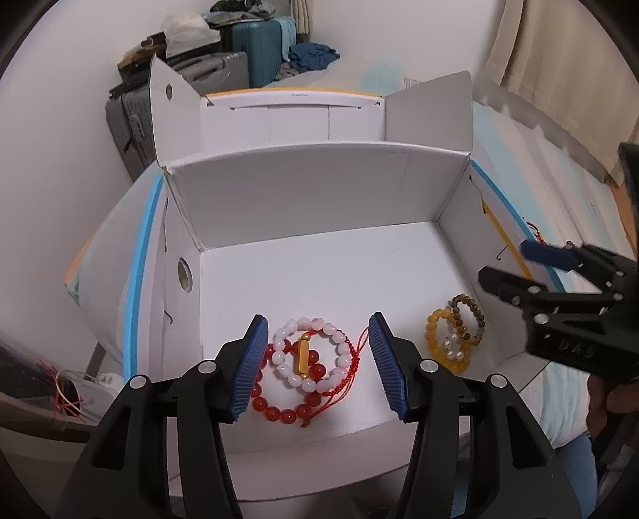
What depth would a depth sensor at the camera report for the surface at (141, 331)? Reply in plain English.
The depth is 10.9 centimetres.
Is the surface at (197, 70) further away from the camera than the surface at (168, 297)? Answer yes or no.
yes
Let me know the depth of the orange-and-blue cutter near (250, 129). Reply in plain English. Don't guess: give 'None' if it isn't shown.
None
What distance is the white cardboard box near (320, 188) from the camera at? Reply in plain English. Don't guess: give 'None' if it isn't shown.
24.0 centimetres, roughly.
